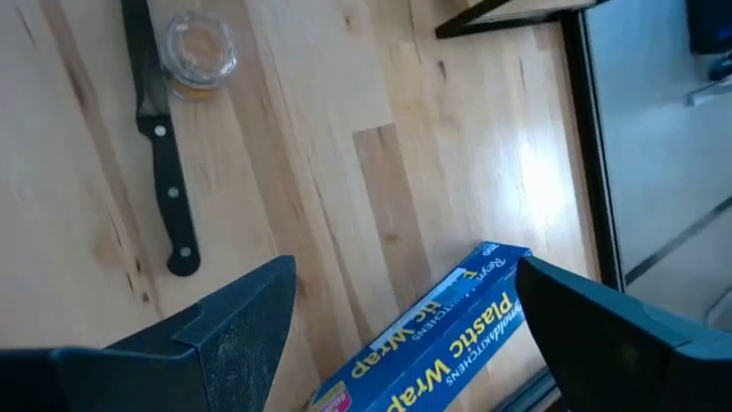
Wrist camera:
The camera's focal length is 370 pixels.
Q1. Where is the spice jar near 199,53 vertically relative to where my hand is pointing, in the wrist camera image, in centimeters?
A1. Approximately 6.3 centimeters up.

Q2. In the wrist camera's image, what's the vertical gap between the knife near 149,74 and the gripper's pointing direction, in centimeters?
A2. Target offset 5.2 centimeters up.

Q3. What's the approach-axis offset to the knife near 149,74 from the fingertips, in centimeters?
A3. About 15.1 centimeters, forward only.

Q4. If the hand keeps moving straight where it points, how far until the fingertips are level with the spice jar near 199,53, in centimeters?
A4. 11.8 centimeters ahead.

